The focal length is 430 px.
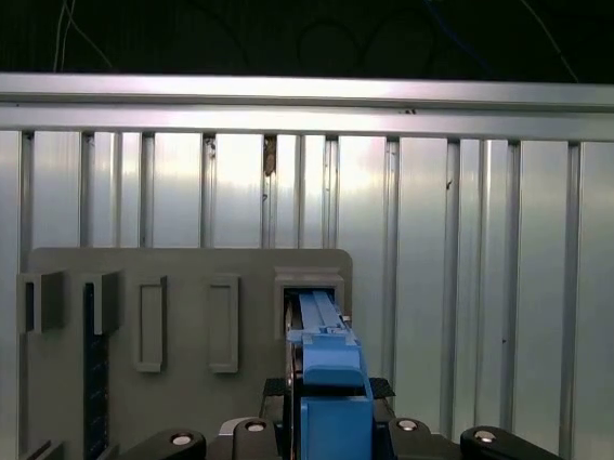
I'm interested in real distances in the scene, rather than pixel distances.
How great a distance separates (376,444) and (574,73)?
1308 millimetres

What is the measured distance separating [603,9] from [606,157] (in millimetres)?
1152

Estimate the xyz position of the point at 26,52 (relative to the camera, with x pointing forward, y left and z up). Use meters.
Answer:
(1.111, 0.744, 0.471)

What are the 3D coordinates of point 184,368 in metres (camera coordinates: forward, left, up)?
(0.270, 0.077, -0.088)

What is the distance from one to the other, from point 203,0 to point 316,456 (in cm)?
122.0

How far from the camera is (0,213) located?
0.907 ft

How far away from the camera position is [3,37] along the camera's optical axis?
111.0 centimetres

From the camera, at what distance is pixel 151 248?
0.27m

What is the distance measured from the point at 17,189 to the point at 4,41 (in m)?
1.14

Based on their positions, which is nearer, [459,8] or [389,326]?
[389,326]

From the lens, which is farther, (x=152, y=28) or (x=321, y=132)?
(x=152, y=28)

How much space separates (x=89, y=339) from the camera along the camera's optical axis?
0.820 feet

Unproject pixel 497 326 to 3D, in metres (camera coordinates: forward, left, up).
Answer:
(0.284, -0.125, -0.063)

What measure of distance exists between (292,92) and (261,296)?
0.13 meters

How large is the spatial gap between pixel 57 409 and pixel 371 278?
0.22m

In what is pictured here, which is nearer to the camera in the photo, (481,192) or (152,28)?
(481,192)

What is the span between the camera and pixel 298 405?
0.13 metres

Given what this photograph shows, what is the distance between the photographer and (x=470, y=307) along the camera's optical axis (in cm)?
28.5

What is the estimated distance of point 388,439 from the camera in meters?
0.11

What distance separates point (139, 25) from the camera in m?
1.11

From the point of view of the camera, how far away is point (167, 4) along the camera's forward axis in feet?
3.63
